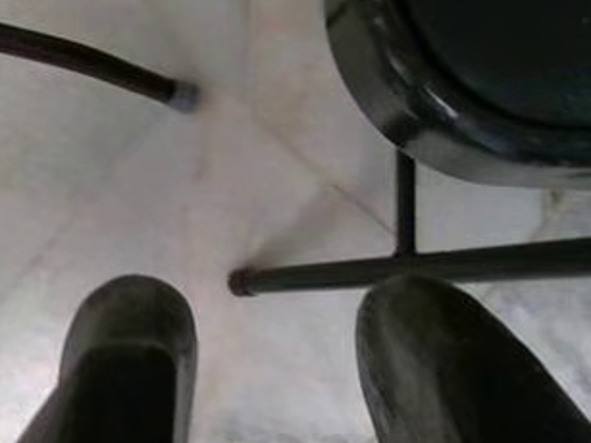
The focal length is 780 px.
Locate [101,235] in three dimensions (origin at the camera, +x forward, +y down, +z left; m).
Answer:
(0.644, 0.012, 0.164)

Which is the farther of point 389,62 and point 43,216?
point 43,216

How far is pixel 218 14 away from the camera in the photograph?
26.54 inches

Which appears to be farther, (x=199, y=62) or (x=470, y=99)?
(x=199, y=62)

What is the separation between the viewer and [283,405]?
2.155 ft

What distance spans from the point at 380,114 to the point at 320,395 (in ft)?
1.379

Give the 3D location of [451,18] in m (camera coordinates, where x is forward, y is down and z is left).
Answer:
(0.262, -0.065, -0.049)

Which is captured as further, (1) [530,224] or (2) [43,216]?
(1) [530,224]

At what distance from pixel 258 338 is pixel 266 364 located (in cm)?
2.4

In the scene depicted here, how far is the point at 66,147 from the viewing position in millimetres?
645

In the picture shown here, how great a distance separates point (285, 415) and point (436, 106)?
443 millimetres

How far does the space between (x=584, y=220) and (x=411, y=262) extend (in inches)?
11.70

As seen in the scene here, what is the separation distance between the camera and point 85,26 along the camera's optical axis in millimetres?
655

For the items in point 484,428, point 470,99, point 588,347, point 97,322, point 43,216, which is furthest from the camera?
point 588,347

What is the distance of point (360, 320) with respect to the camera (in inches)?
4.15

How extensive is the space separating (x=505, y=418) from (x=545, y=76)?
0.695 feet

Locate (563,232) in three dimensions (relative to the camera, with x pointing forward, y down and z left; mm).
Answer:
(715, 11, -230)

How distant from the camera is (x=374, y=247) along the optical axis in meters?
0.682

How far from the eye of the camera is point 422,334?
8.7cm

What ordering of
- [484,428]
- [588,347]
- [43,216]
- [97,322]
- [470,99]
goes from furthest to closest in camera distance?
[588,347], [43,216], [470,99], [97,322], [484,428]

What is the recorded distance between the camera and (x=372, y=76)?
0.271 metres

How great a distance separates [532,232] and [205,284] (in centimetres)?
28.9

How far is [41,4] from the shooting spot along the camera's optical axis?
650mm
